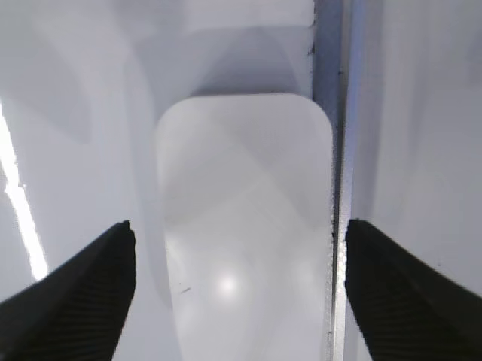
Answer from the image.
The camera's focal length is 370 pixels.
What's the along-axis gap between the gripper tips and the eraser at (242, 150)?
Roughly 2.6 cm.
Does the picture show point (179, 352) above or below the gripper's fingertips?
In the picture, point (179, 352) is below the gripper's fingertips.
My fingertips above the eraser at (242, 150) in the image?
No.
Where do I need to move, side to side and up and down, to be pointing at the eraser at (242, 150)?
Needs 0.2 cm to the right and 2.3 cm up to point at the eraser at (242, 150).
